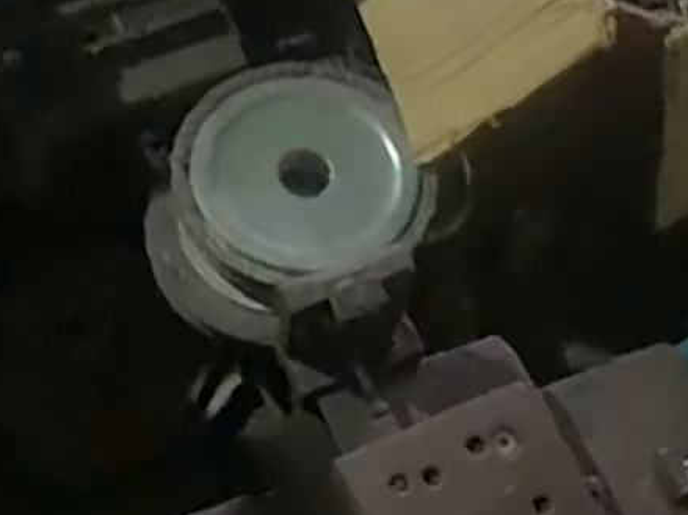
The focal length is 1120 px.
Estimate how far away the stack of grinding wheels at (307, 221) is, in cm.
70.9
